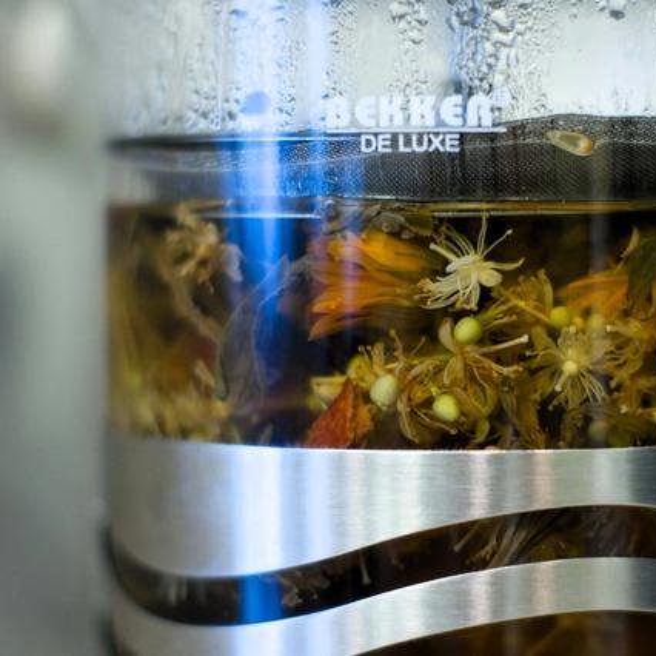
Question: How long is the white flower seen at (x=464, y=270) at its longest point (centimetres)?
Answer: 1.4 cm.

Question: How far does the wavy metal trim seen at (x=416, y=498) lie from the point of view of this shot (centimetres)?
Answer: 21.3 cm.

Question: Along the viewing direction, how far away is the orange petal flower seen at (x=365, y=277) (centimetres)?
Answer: 21.5 cm.

